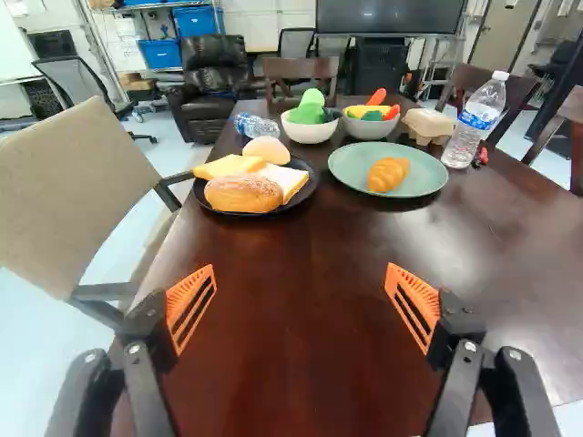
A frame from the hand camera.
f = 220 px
* **the white bowl seen at (x=310, y=132) depth estimate:** 58 cm
* **the grey bowl seen at (x=369, y=127) depth estimate:** 59 cm
* **the croissant seen at (x=389, y=174) depth estimate:** 42 cm
* **the bread roll seen at (x=243, y=193) depth estimate:** 34 cm
* **the round bun seen at (x=266, y=150) depth estimate:** 49 cm
* **the black plate seen at (x=311, y=188) depth estimate:** 43 cm
* **deeper object, the green plate seen at (x=346, y=166) vs the dark table seen at (x=301, y=383):** the green plate
* **point-to-point distance the grey bowl seen at (x=369, y=127)–the dark table seen at (x=301, y=383):** 60 cm
